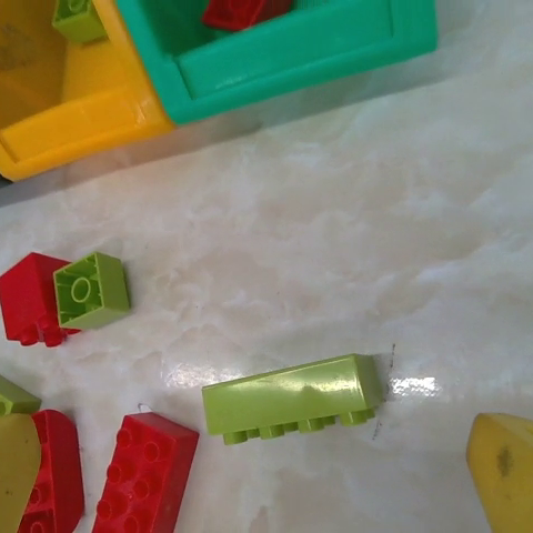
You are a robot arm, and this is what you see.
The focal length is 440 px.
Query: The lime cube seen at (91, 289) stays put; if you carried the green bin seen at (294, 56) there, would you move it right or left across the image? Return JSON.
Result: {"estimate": "left"}
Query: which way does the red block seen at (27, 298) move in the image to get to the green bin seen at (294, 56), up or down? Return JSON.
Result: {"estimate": "up"}
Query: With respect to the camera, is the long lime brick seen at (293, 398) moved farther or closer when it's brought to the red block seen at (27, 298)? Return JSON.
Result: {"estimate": "farther"}
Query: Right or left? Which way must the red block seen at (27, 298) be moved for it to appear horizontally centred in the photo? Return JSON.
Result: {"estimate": "right"}
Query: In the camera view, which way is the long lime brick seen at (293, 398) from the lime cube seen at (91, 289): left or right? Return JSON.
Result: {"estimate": "right"}
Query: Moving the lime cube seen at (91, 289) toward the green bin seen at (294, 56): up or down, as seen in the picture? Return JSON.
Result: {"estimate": "up"}
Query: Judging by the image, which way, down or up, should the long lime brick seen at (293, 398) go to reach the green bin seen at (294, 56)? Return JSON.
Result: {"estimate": "up"}
